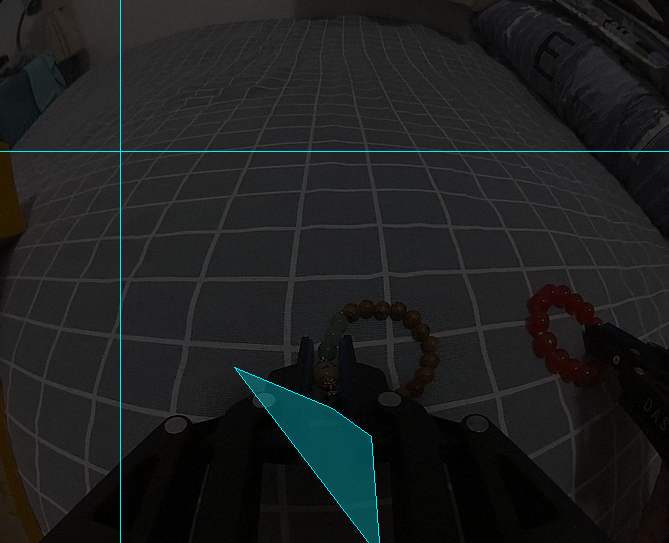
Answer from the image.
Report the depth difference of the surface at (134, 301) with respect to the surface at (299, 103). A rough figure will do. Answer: -7in
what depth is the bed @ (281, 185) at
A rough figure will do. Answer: 8in
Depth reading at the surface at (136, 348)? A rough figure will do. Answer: 4in
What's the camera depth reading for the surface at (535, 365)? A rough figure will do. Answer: 5in
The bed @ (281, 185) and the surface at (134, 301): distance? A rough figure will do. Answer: 5in
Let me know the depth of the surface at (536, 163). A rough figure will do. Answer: 10in
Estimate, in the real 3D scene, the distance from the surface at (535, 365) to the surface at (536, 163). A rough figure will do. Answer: 11in
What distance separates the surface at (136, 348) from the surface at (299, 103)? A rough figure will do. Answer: 12in
